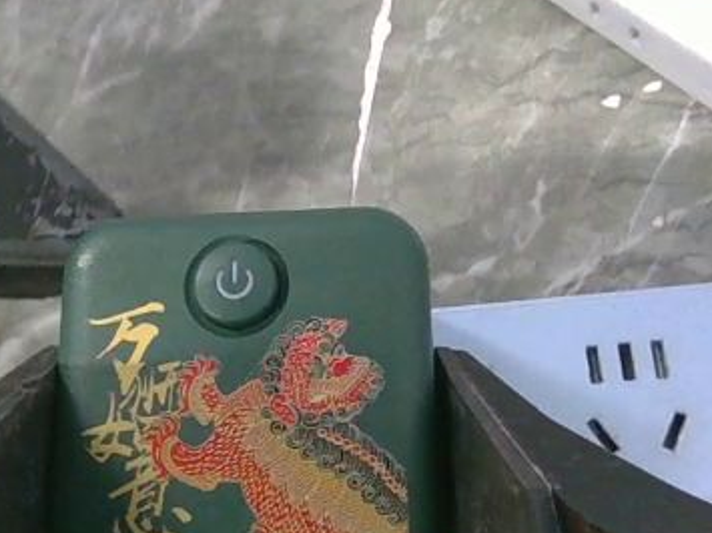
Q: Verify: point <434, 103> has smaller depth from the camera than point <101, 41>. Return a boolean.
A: True
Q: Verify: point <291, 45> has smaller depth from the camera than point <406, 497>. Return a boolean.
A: False
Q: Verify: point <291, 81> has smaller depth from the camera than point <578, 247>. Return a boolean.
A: False
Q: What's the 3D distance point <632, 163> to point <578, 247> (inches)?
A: About 1.0 inches
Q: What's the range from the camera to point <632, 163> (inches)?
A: About 9.1 inches
